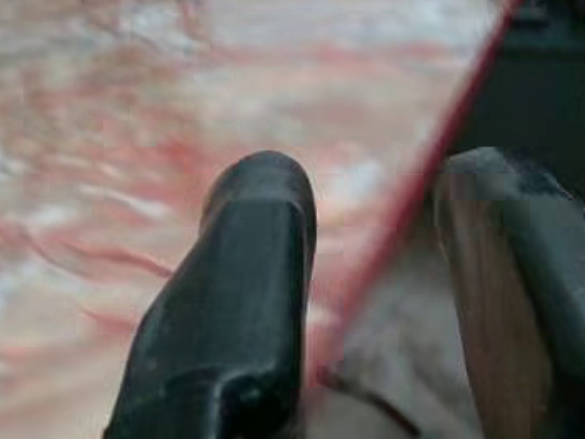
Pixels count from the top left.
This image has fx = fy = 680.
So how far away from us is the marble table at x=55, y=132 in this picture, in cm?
Somewhere near 51.0 cm.
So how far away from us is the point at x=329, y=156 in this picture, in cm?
Somewhere near 42.8 cm.
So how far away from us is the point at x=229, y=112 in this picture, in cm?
Somewhere near 51.1 cm.
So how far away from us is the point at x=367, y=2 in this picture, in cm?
Somewhere near 78.9 cm.
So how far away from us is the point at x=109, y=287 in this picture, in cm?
Somewhere near 32.3 cm.
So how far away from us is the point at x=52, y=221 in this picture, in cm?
Somewhere near 38.8 cm.
